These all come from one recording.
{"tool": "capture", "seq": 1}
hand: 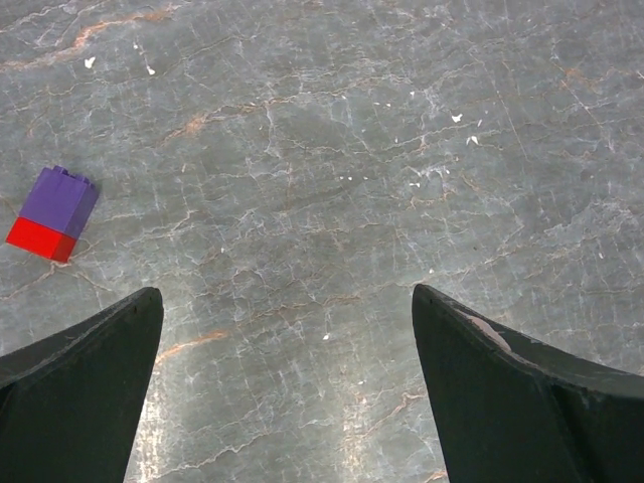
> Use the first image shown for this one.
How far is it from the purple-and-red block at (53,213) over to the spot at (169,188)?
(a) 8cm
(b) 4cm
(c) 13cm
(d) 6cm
a
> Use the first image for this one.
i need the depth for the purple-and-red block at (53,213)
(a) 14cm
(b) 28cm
b
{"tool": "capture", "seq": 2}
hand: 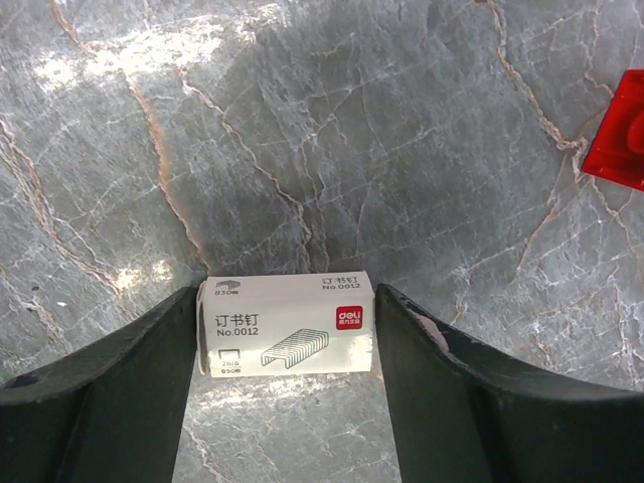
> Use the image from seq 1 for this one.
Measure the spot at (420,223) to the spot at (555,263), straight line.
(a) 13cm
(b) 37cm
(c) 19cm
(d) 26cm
a
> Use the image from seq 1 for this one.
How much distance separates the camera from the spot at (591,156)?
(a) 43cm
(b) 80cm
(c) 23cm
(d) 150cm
a
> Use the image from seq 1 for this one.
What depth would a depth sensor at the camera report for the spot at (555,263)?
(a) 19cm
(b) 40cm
b
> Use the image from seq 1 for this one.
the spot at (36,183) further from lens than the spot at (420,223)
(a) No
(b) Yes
a
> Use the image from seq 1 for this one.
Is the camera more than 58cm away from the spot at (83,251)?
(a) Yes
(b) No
b
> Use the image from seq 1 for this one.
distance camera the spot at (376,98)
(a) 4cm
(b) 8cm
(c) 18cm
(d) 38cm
d
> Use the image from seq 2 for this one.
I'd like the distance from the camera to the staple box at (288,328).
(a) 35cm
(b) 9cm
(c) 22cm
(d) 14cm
d
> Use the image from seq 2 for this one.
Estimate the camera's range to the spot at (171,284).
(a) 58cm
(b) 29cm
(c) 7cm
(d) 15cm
d
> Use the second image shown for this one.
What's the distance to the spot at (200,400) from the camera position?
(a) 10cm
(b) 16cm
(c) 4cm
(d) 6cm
b
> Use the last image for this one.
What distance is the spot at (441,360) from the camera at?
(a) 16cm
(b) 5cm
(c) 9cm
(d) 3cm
c
